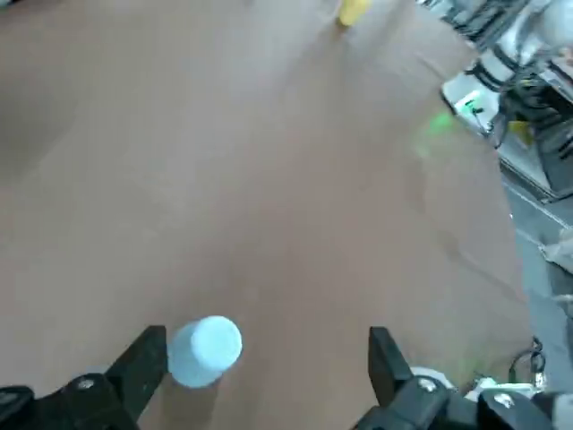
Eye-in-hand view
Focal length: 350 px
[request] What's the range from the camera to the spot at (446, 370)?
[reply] roughly 61.6 cm
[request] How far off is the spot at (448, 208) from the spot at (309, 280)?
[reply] roughly 49.5 cm
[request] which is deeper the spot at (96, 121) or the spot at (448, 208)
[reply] the spot at (448, 208)
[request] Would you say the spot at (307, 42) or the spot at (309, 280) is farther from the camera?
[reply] the spot at (307, 42)
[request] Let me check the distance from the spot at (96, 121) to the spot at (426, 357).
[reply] roughly 67.2 cm
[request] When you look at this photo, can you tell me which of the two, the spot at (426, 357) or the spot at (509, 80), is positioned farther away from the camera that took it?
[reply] the spot at (509, 80)
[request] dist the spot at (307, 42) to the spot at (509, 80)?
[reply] roughly 65.9 cm
